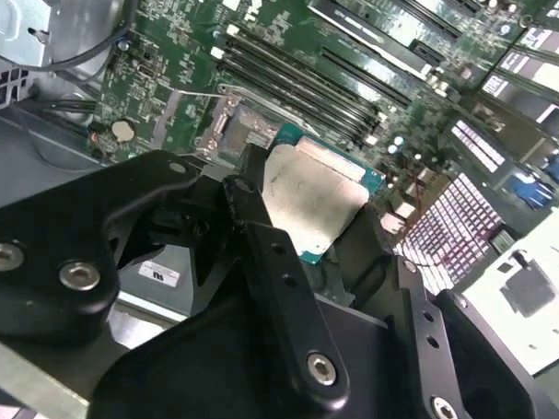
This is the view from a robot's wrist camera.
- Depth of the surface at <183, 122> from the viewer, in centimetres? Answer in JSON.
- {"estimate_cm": 33.8}
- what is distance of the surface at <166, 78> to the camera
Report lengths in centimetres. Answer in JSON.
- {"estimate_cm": 31.7}
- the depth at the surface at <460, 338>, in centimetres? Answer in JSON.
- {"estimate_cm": 10.5}
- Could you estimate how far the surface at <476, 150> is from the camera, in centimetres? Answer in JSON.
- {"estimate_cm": 27.2}
